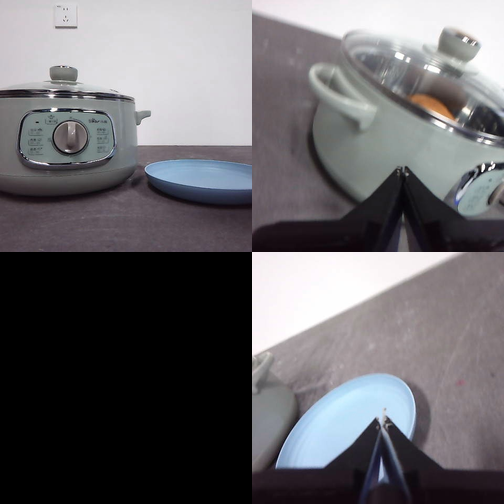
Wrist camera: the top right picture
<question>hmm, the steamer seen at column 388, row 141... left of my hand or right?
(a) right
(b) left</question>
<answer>(b)</answer>
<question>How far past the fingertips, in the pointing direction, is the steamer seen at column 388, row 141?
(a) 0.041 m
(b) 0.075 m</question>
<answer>(b)</answer>
